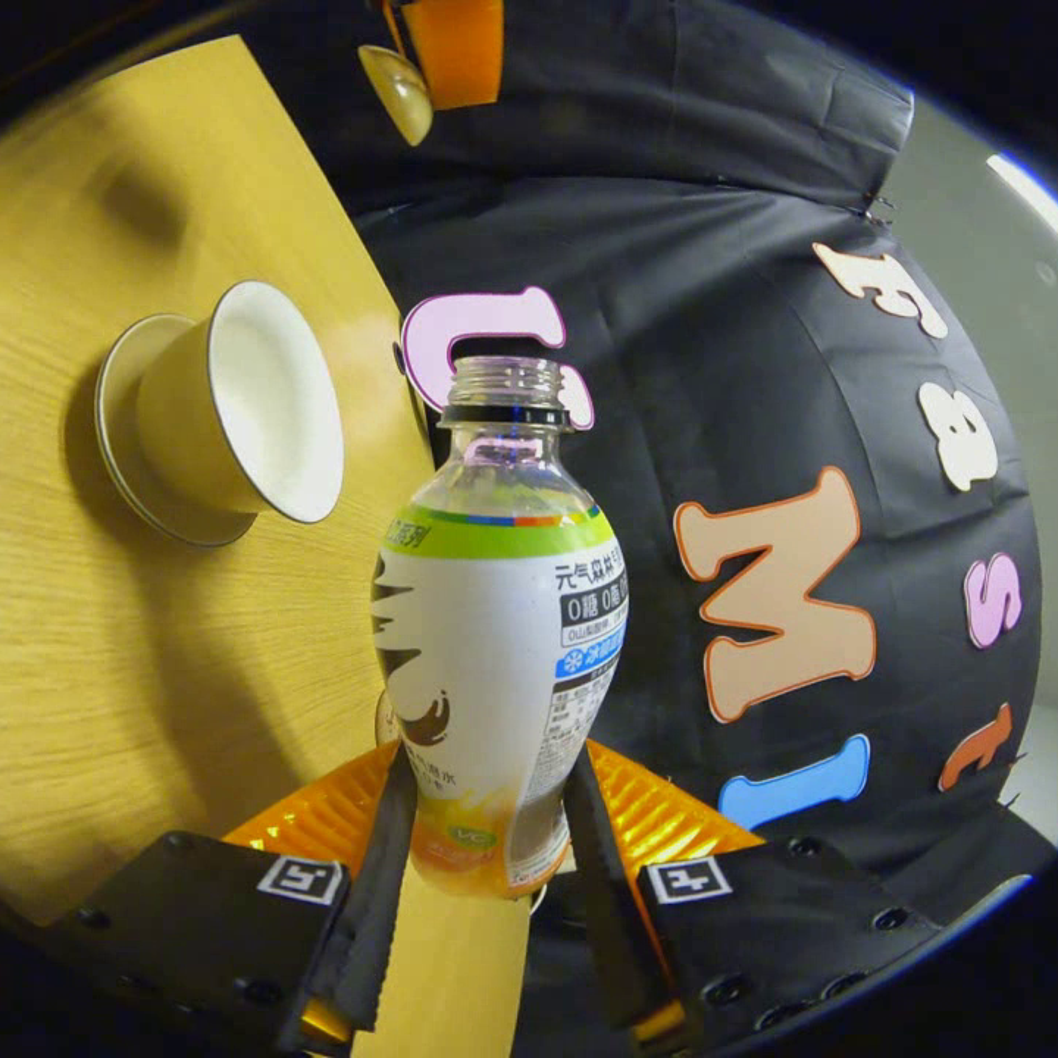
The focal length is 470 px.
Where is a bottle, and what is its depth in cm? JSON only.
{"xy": [501, 582], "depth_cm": 8.3}
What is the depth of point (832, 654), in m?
0.576
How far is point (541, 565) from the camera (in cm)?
8.5
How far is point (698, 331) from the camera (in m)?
0.577
